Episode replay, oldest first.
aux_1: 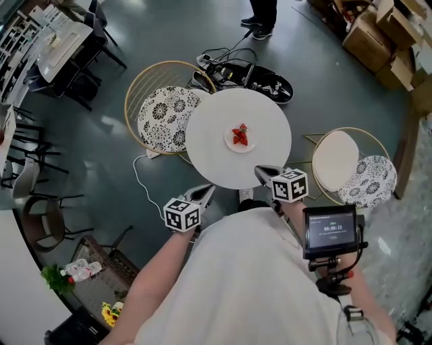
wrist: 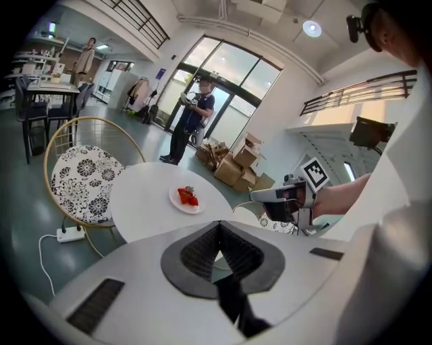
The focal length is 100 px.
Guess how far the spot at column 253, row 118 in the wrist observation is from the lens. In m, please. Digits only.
3.01
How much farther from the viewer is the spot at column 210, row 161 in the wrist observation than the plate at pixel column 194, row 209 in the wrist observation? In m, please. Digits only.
2.56
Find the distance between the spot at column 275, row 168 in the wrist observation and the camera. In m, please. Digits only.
3.41
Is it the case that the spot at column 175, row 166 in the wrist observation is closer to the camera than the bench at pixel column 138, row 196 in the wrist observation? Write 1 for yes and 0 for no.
0
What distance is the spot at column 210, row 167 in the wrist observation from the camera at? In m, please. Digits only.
2.92
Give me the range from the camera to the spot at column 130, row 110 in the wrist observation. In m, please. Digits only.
2.77
